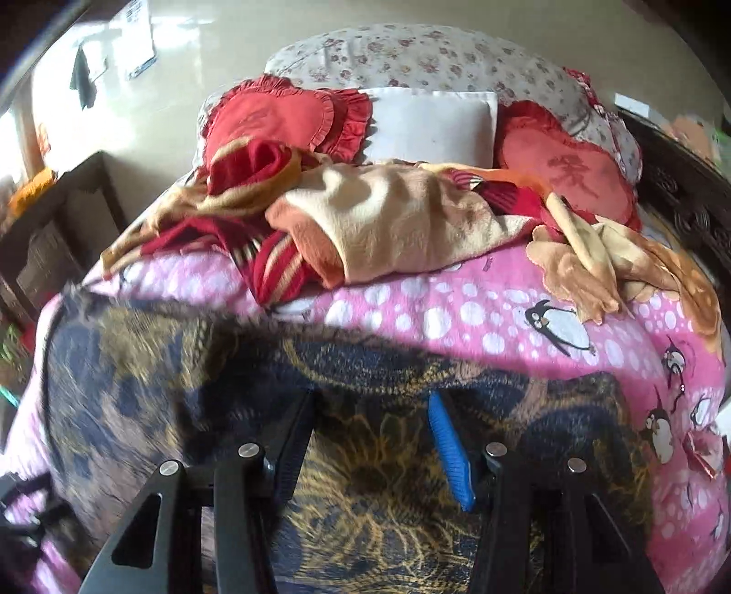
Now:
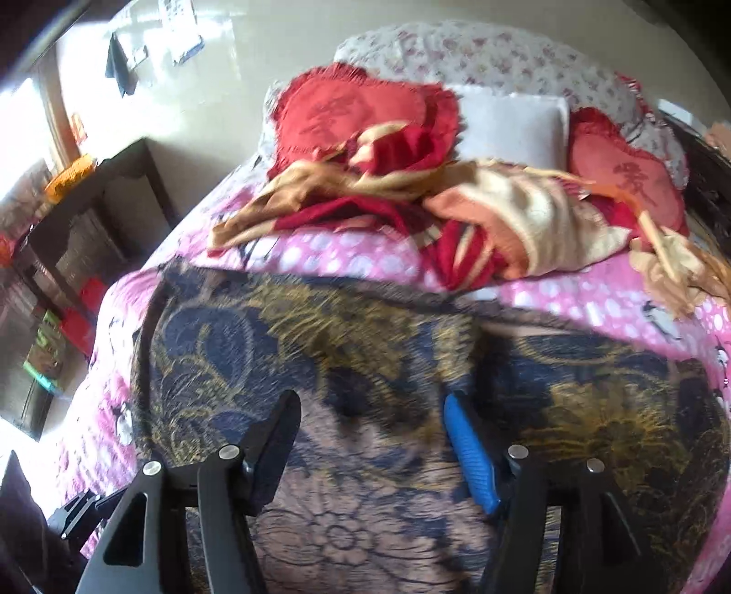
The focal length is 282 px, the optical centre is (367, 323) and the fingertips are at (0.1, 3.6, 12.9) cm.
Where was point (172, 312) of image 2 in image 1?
[62, 330]
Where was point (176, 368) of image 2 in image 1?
[59, 376]
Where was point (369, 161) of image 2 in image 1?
[211, 180]
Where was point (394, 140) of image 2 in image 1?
[233, 155]
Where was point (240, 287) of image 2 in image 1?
[100, 308]
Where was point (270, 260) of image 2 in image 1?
[136, 284]
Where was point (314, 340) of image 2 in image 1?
[120, 350]
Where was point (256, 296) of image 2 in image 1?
[104, 316]
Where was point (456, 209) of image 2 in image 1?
[281, 218]
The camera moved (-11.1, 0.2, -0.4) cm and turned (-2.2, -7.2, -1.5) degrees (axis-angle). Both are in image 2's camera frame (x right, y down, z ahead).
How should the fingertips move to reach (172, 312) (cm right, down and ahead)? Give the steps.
Match in image 1: (62, 330)
Lens distortion: too large to triangulate
Depth ≈ 17.1 cm
Right of the camera ≈ -14.3 cm
Down from the camera ≈ -0.8 cm
Offset = (right, down, depth) - fingertips = (-14.3, -0.8, 17.1) - (0.1, 3.6, 12.9) = (-14.4, -4.4, 4.2) cm
Is that point where the fingertips would close? no
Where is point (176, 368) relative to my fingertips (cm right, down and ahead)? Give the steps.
Match in image 1: (59, 376)
Lens distortion: too large to triangulate
Depth ≈ 15.4 cm
Right of the camera ≈ -12.7 cm
Down from the camera ≈ 3.0 cm
Offset = (right, down, depth) - fingertips = (-12.7, 3.0, 15.4) - (0.1, 3.6, 12.9) = (-12.8, -0.6, 2.5) cm
Is that point where the fingertips would close? no
